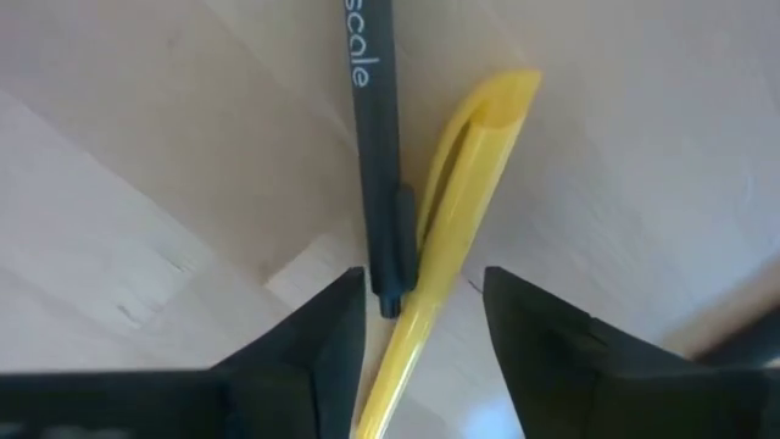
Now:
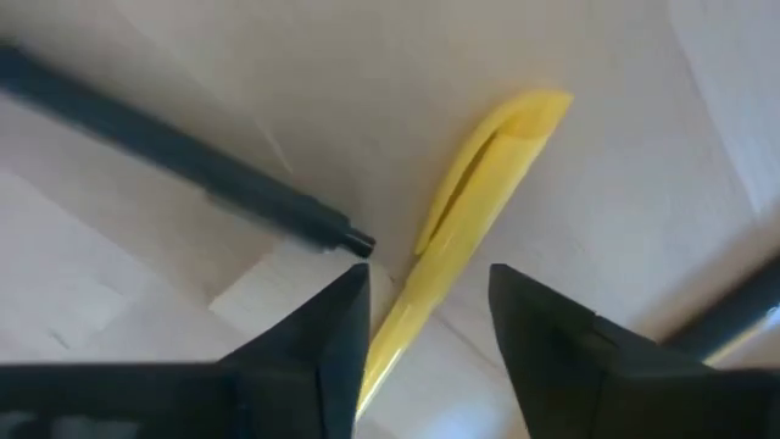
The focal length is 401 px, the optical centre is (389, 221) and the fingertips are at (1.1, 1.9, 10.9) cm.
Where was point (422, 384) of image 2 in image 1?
[459, 368]
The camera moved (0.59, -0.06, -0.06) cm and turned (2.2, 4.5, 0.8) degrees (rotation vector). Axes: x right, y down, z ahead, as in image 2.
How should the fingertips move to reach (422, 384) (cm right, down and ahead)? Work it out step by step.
In image 1: (459, 368)
Lens distortion: small
With the camera's turn undone = (459, 368) rotated by (-2.2, -4.5, -0.8) degrees = (430, 383)
Disparity in x = 430 - 422 = 8 px, too small to triangulate
Depth by eye ≈ 13.8 cm
Right of the camera = (x - centre x) * depth / focal length = (422 - 389) * 13.8 / 401 = 1.1 cm
Down from the camera = (y - centre y) * depth / focal length = (384 - 221) * 13.8 / 401 = 5.6 cm
Offset = (right, down, depth) - fingertips = (1.1, 5.6, 13.8) - (1.1, 1.9, 10.9) = (0.0, 3.7, 2.9) cm
Between the fingers? no
